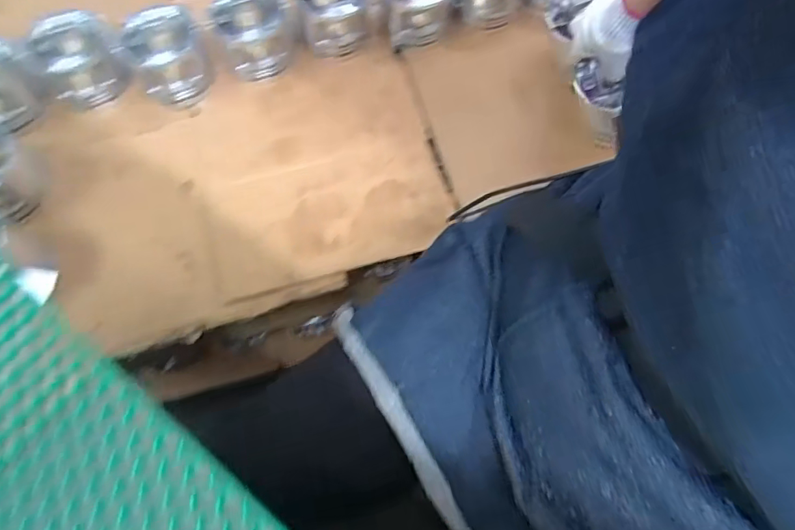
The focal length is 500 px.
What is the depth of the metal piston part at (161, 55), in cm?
73.4
